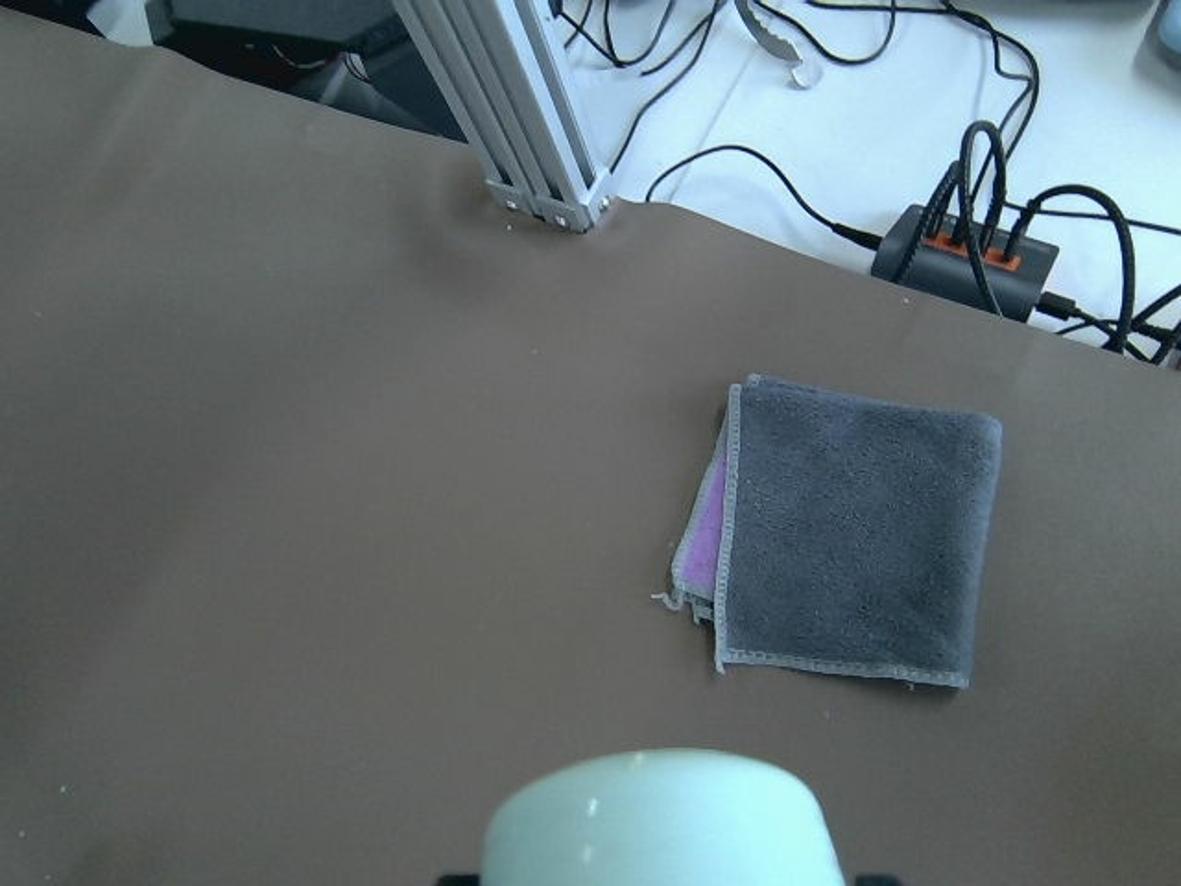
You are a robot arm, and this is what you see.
1. How wide does the grey cloth at (858, 499) measure?
11.1 cm.
2. How far from the camera would you say the grey cloth at (858, 499) is?
38.4 cm.
